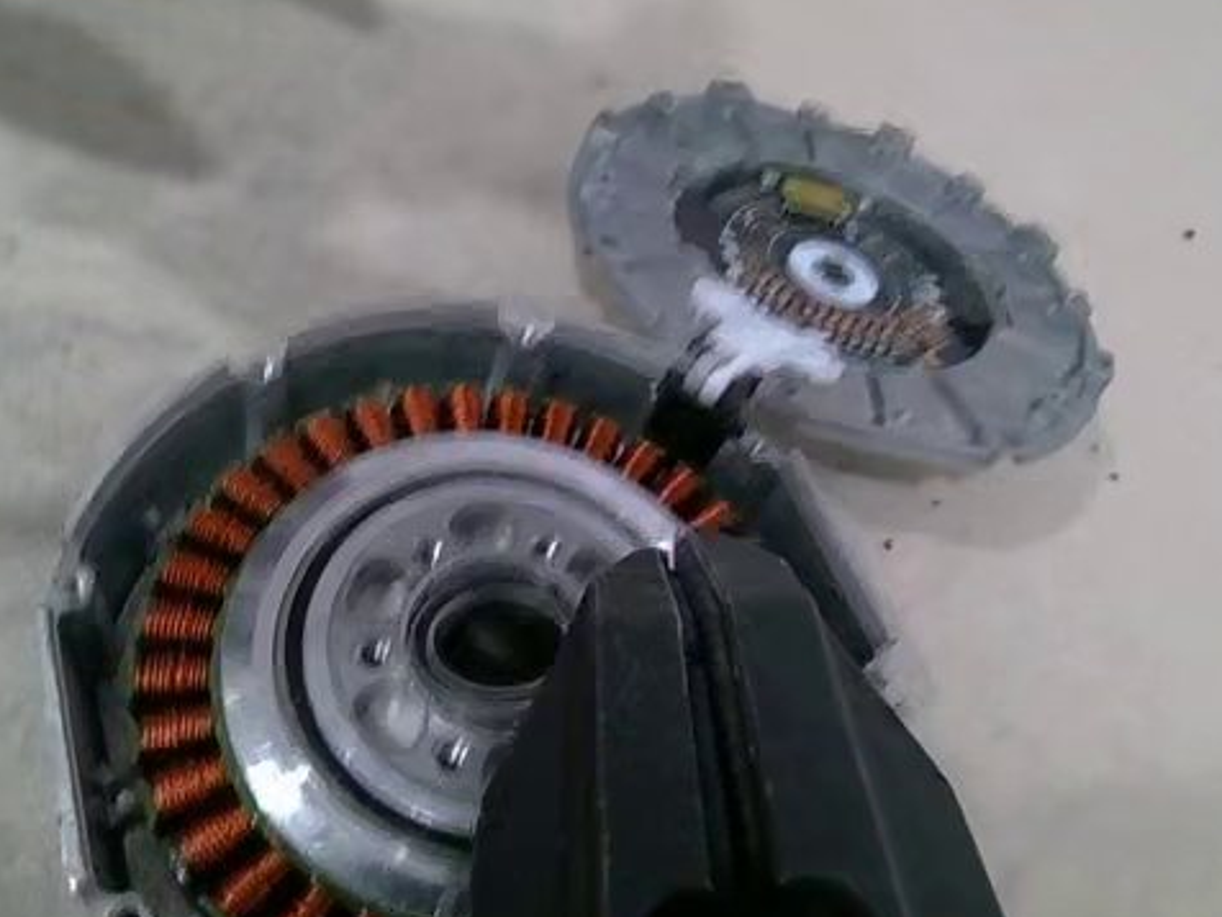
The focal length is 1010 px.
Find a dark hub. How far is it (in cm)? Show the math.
Location: (481, 643)
Opposite edges: (496, 594), (496, 689)
Size in pixels = 689 - 594 = 95 px
Actual size ~ 1.1 cm
Distance = focal length * actual size / size in pixels = 1010 * 1.1 / 95 = 11.7 cm
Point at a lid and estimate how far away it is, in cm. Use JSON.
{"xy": [840, 268], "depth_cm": 17.2}
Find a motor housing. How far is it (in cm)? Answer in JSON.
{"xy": [224, 658], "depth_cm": 10.7}
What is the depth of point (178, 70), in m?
0.19
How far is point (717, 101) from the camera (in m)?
0.19
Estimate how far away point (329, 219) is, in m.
0.18
